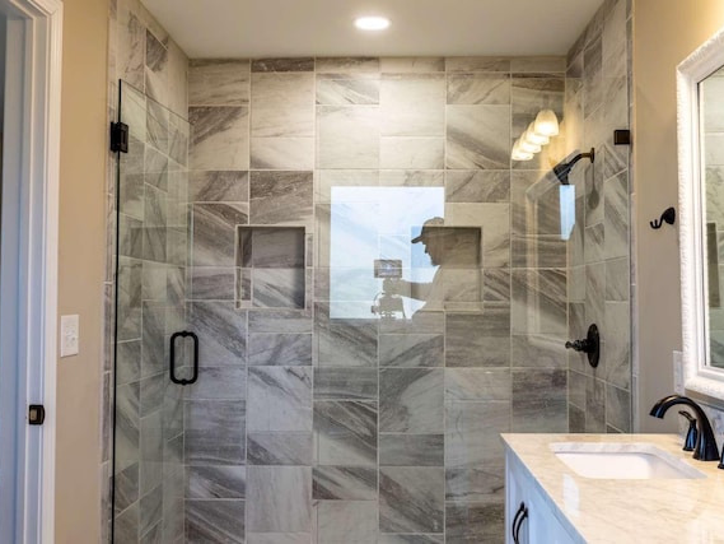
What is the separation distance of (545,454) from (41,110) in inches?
73.7

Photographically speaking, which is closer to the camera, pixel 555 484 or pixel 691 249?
pixel 555 484

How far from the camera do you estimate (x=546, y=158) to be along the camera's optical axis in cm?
279

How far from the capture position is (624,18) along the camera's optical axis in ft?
7.42

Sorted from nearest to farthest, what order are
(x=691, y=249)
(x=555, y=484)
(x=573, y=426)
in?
(x=555, y=484) < (x=691, y=249) < (x=573, y=426)

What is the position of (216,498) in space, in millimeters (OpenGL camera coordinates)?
(-755, -1179, -3001)

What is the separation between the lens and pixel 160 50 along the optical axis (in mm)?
2780

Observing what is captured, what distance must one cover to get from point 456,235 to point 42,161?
1818 mm

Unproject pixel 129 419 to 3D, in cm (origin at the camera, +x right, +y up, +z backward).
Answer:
(-97, -62, -242)

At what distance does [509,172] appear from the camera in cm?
285

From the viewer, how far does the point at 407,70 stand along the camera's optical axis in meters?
3.02

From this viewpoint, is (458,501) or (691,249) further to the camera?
(458,501)

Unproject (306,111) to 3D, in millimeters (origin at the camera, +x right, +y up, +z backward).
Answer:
(-296, 848, -3041)

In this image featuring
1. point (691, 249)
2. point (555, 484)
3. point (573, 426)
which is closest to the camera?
point (555, 484)

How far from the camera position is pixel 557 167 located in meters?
2.73

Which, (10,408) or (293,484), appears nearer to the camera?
(10,408)

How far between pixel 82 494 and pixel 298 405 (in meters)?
1.11

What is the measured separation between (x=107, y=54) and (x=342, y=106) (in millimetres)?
1164

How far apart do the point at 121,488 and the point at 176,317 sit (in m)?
0.85

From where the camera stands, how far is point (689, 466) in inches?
58.3

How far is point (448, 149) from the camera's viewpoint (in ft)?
9.64

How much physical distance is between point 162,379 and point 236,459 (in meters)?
0.60

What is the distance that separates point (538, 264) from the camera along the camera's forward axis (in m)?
2.75
